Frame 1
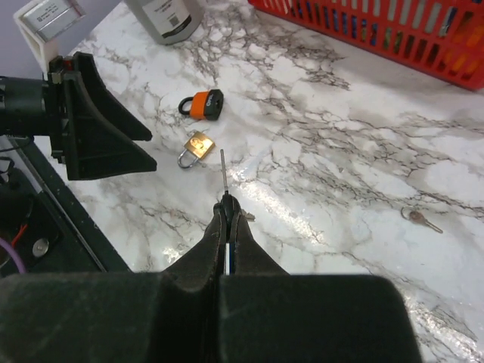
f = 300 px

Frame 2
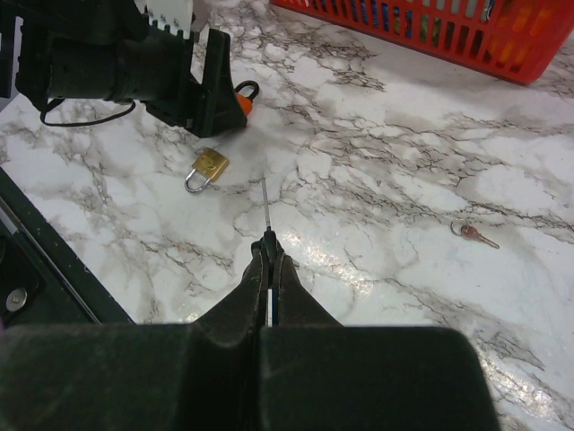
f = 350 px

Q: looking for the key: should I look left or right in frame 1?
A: right
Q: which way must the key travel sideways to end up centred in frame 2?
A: left
